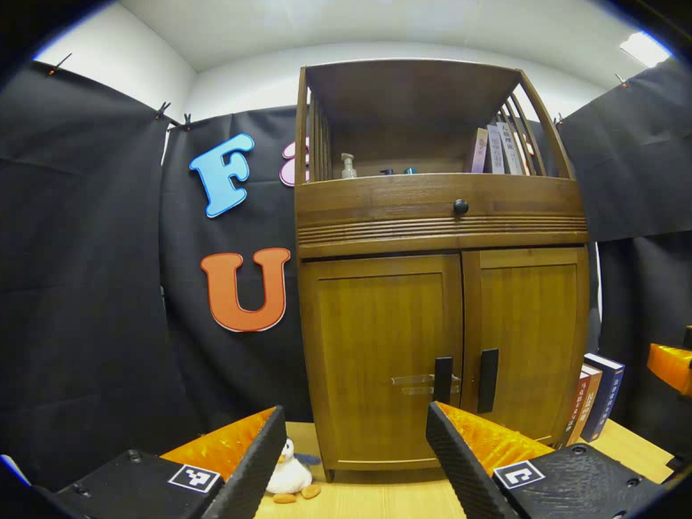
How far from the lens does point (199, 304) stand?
0.84 m

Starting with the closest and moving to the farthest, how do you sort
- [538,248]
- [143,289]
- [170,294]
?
[538,248] < [143,289] < [170,294]

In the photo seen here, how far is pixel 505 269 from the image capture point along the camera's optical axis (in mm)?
427

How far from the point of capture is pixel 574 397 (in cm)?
37.9

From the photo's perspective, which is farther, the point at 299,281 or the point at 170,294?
the point at 170,294

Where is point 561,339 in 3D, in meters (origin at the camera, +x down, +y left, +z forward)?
(0.162, -0.407, 0.404)

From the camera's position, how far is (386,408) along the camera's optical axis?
43.9 cm

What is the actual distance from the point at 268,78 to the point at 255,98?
15.5cm

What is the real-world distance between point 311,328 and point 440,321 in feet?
0.70

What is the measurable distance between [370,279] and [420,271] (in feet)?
0.27

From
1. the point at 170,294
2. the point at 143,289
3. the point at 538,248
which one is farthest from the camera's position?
the point at 170,294

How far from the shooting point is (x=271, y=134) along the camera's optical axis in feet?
3.04

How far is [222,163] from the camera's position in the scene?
2.959ft

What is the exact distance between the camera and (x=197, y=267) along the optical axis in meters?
0.85

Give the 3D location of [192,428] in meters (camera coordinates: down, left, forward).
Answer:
(0.628, 0.539, 0.697)

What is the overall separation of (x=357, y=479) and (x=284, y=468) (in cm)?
20.7

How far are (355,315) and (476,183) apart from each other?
1.095 feet

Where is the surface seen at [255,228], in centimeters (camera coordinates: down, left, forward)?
(-11.9, 29.7, 89.1)

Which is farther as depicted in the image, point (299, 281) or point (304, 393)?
point (304, 393)

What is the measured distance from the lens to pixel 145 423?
1.776ft

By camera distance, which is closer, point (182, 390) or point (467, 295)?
point (467, 295)

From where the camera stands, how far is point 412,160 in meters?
0.79

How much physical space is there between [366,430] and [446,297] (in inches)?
12.70
